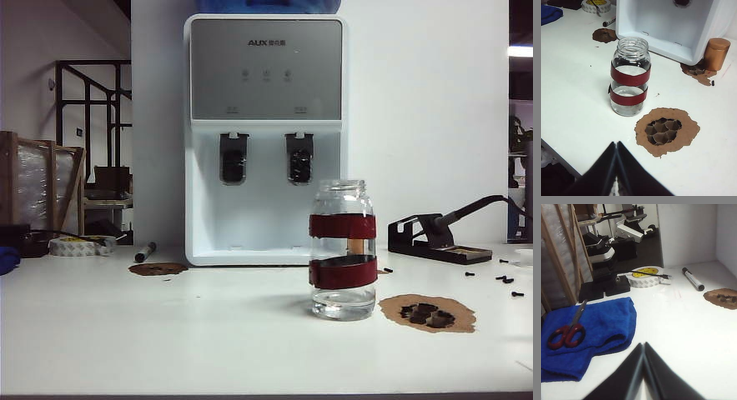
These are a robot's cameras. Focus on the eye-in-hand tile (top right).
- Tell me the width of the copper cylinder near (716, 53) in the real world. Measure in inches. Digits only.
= 1.9
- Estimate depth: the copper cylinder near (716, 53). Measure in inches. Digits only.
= 16.8
